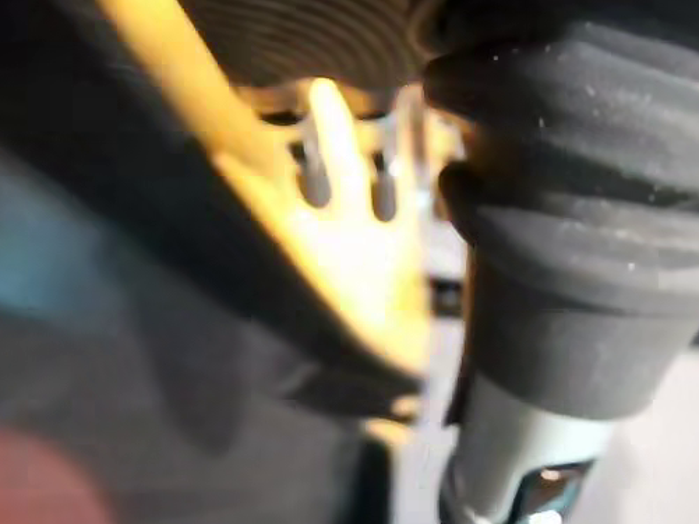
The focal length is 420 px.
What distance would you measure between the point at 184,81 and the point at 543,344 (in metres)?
0.087

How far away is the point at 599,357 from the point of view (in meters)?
0.065

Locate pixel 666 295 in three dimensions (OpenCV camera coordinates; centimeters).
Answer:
(4.6, 0.5, 5.7)

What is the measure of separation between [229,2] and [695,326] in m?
0.097

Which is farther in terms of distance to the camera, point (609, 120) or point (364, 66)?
point (364, 66)

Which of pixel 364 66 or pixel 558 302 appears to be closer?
pixel 558 302

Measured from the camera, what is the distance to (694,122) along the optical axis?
6.8cm

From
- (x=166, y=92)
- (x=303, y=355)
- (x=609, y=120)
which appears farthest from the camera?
(x=303, y=355)

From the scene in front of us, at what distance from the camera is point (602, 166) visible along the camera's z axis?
0.051 metres

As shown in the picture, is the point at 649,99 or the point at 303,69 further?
the point at 303,69

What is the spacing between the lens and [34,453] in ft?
0.339

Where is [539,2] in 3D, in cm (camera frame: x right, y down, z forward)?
(3.2, -4.3, 7.1)

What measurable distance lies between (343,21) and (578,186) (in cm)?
5.2

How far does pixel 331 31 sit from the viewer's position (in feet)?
0.275

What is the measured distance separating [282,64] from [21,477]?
0.110 meters

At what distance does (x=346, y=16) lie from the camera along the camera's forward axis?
0.080 meters

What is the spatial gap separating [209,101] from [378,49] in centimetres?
3.8

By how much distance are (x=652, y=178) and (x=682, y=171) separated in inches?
0.42

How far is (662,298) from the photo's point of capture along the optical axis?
0.058 meters

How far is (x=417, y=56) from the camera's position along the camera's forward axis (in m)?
0.083

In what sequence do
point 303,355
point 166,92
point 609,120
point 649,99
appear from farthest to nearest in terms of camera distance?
point 303,355 > point 166,92 > point 649,99 > point 609,120

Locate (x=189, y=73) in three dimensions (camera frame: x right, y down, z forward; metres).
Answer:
(-0.032, -0.038, 0.095)

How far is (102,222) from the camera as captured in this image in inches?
3.81
